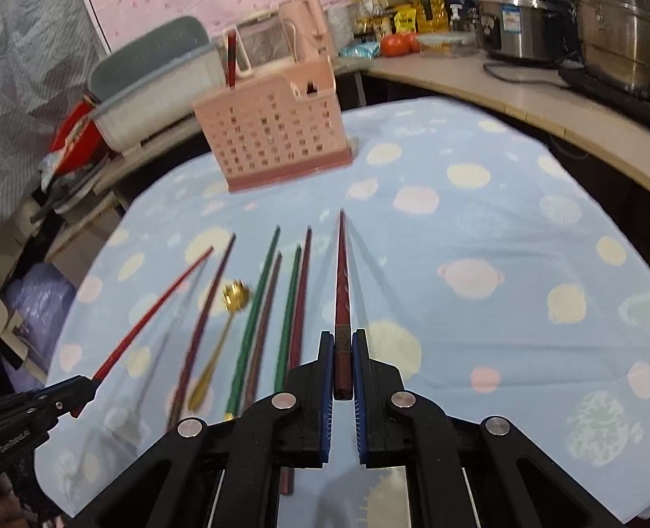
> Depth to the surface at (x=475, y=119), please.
The surface at (x=475, y=119) is at a depth of 41.9 cm.
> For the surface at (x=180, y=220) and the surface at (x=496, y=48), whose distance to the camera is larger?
For the surface at (x=180, y=220) versus the surface at (x=496, y=48), the deeper object is the surface at (x=496, y=48).
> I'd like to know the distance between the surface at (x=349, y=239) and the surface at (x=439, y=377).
distance from the surface at (x=349, y=239) to the surface at (x=439, y=377) is roughly 15.5 cm
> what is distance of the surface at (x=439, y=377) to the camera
Seen from the camera, the surface at (x=439, y=377) lies at a depth of 17.2 cm.
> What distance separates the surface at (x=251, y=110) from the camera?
Along the camera's viewing axis, the surface at (x=251, y=110) is 33.9 cm out.
